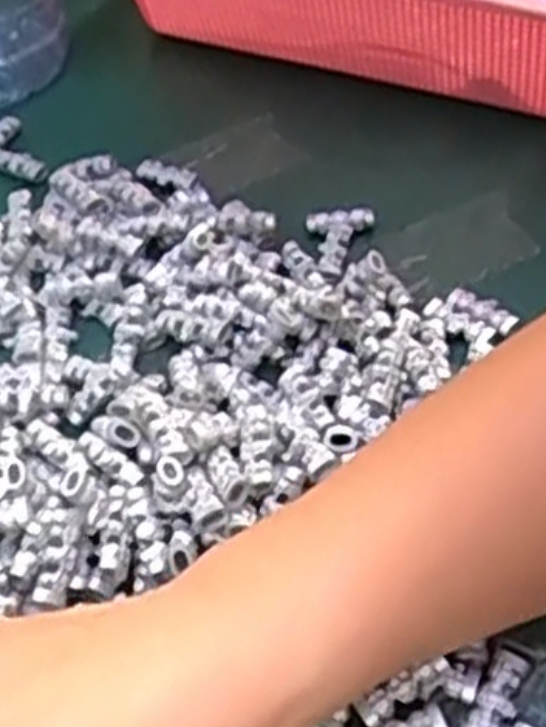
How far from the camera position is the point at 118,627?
270mm

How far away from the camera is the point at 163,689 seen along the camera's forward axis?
0.826ft

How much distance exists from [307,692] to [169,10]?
385mm

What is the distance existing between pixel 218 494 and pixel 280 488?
2.0 cm

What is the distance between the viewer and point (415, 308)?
0.41 metres

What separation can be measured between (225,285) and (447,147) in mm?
146

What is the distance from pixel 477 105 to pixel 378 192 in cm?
8.0

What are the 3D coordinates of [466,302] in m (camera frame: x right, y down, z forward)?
(0.077, -0.024, 0.409)

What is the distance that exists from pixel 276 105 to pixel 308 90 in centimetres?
2.0

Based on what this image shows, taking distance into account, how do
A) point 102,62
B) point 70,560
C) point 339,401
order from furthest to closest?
point 102,62, point 339,401, point 70,560

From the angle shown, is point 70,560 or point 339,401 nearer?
point 70,560

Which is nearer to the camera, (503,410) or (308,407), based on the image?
(503,410)

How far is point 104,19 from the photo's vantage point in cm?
57.6

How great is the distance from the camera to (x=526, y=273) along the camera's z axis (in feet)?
1.42

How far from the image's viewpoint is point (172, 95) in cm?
54.1

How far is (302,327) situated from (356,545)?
5.86 inches

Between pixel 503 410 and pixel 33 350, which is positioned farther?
pixel 33 350

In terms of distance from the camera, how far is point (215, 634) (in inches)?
10.16

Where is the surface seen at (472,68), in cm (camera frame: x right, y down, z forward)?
(9.3, -13.8, 47.0)

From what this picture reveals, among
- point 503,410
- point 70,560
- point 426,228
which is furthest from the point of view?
point 426,228

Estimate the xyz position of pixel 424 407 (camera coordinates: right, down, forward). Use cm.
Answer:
(4.4, 1.3, 30.0)

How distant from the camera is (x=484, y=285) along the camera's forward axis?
432 mm

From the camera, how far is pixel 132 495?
1.141 ft
